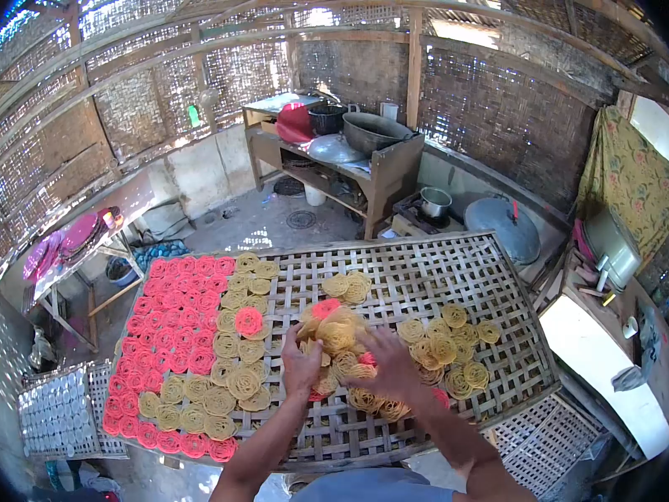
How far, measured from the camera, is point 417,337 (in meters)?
0.539

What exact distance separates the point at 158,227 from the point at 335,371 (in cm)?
202.8

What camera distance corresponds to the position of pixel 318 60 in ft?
5.586

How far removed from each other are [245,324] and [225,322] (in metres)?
0.058

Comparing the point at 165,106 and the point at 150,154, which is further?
the point at 150,154

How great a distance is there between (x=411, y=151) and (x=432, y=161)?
0.909ft

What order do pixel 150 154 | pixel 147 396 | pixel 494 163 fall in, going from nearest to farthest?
pixel 147 396 → pixel 494 163 → pixel 150 154

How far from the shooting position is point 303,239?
1.993 m

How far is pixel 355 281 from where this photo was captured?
635mm

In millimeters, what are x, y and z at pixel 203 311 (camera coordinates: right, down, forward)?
(-335, 157, 583)

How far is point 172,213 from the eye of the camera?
6.097 ft

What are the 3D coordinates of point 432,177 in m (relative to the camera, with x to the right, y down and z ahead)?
(0.643, -0.475, 1.550)

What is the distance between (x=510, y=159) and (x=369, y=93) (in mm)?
1103

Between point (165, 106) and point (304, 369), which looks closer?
point (304, 369)

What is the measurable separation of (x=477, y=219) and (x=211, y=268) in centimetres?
106.5

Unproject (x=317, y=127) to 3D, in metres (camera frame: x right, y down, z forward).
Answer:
(-0.109, -0.852, 1.623)

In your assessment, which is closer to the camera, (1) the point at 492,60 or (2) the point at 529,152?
(1) the point at 492,60

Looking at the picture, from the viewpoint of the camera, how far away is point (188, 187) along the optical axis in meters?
1.951

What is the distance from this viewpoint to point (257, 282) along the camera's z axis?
25.65 inches

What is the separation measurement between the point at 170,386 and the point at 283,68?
2427mm

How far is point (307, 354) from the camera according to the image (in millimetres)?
446

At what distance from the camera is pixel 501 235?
0.927 meters

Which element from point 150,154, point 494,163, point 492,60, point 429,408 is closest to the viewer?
point 429,408
